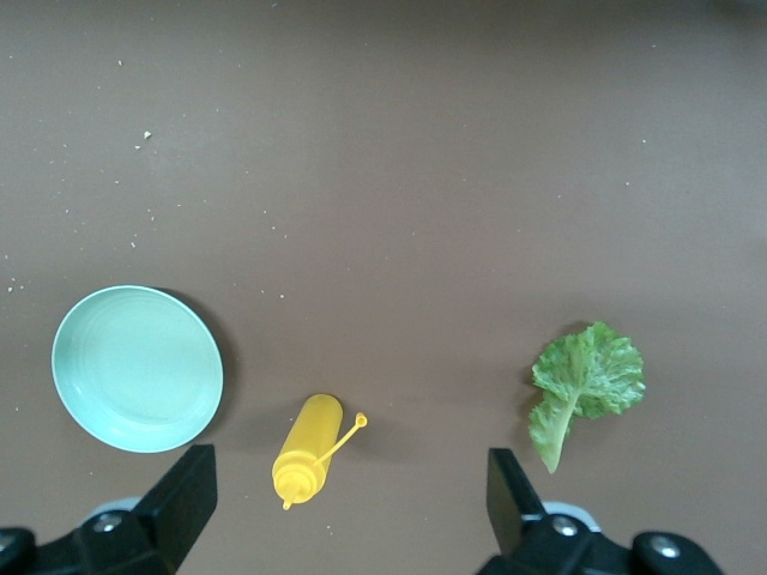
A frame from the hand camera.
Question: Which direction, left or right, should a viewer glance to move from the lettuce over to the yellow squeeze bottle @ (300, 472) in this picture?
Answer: left

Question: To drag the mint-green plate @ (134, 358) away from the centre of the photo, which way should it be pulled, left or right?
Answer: left

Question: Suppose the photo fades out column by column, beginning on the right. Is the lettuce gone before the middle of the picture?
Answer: yes

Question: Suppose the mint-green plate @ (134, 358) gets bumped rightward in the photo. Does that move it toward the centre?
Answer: yes

